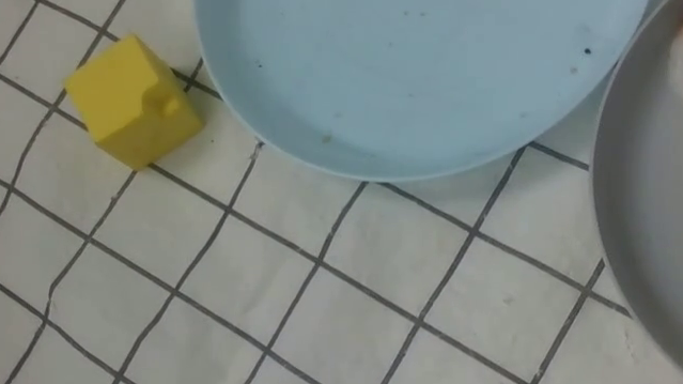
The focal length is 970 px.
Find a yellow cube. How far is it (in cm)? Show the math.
Pixel: (140, 119)
Edge pixels: (100, 54), (162, 154)
Apparent span = √((162 − 100)² + (154 − 54)²) = 118 px
Physical span ≈ 4.7 cm
Distance from the camera = focal length × physical span ÷ apparent span = 970 × 4.7 ÷ 118 = 38.6 cm
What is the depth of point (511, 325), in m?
0.35
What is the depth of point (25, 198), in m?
0.43
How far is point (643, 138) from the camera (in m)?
0.35
